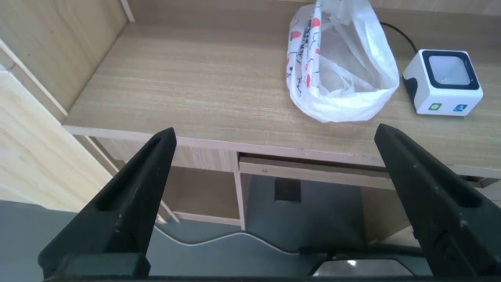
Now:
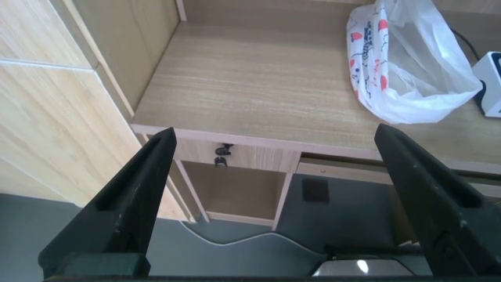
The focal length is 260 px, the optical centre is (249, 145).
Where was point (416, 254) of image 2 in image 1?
[384, 253]
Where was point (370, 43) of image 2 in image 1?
[306, 41]
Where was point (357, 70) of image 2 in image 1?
[291, 68]
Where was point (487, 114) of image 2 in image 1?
[418, 111]
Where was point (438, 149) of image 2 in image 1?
[366, 146]
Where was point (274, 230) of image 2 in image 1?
[244, 230]
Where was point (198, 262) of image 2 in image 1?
[167, 262]
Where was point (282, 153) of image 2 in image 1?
[218, 153]
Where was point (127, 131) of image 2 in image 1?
[64, 132]
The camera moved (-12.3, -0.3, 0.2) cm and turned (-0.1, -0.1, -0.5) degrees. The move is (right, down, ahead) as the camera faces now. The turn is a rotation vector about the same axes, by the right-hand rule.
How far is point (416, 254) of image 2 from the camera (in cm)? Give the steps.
In image 1: (384, 253)
Lens distortion: small
Corrected for the turn = (384, 253) rotated by (0.1, 0.1, 0.5) degrees = (384, 254)
Parallax in x = 384 - 416 = -32 px
Pixels from centre = 384 - 249 = 135 px
Depth = (focal length * move right - pixels from centre * move ahead) / parallax = (260 * (-12.3) - 135 * 0.2) / (-32) = (-3198 - 27) / (-32) = -3225 / (-32) = 100.8 cm
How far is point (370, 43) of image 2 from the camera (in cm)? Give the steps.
In image 1: (306, 41)
Lens distortion: small
Corrected for the turn = (306, 41) rotated by (0.1, 0.1, 0.5) degrees = (307, 41)
Parallax in x = 307 - 370 = -63 px
Pixels from centre = 307 - 249 = 58 px
Depth = (focal length * move right - pixels from centre * move ahead) / parallax = (260 * (-12.3) - 58 * 0.2) / (-63) = (-3198 - 11.6) / (-63) = -3209.6 / (-63) = 50.9 cm
